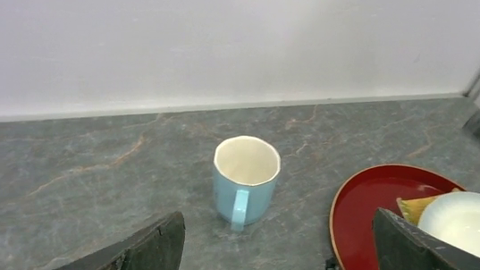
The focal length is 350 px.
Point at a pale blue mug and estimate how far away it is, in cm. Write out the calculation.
Location: (247, 162)
Edges: (247, 136), (247, 223)
Apparent size = 223 - 136 = 87 px
True size: about 11.8 cm
Distance from the camera = focal length * true size / apparent size = 350 * 11.8 / 87 = 47.5 cm
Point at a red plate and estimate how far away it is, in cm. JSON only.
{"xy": [374, 188], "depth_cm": 59.3}
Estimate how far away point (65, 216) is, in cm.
46.0
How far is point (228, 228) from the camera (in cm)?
49.5
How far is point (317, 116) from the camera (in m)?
0.70
